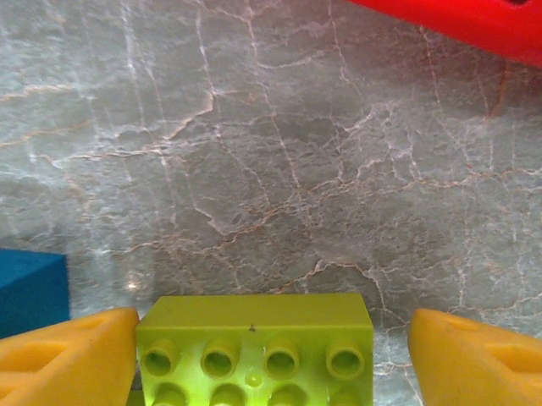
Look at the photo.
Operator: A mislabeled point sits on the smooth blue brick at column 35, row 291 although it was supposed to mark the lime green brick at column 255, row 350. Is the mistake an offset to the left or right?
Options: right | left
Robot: left
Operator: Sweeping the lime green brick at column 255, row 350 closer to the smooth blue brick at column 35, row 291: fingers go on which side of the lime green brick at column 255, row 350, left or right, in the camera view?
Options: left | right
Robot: right
